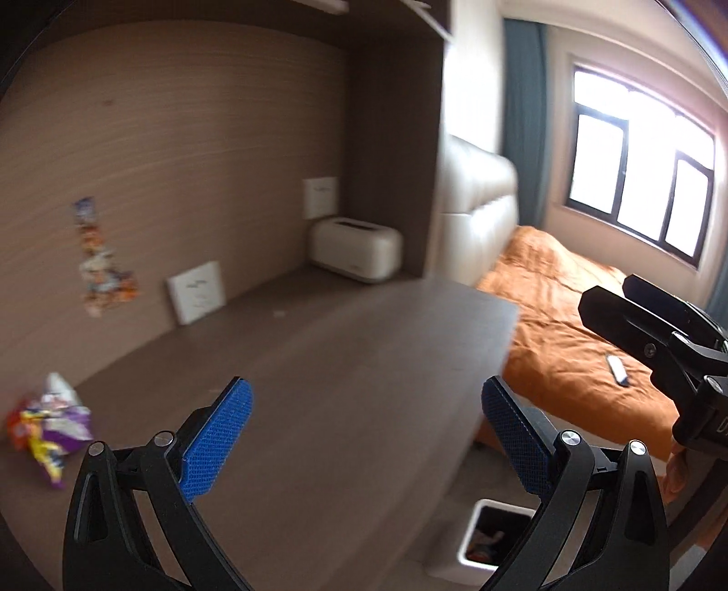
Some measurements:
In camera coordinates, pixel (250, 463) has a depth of twenty-one centimetres.
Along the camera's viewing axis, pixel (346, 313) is forty-four centimetres out.
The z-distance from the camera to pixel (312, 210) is fifty-four centimetres.
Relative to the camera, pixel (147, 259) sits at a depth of thirty centimetres.
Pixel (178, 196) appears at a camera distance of thirty-one centimetres.
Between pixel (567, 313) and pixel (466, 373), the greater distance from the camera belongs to pixel (567, 313).
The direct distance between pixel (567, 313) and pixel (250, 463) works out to one hundred twenty-four centimetres.
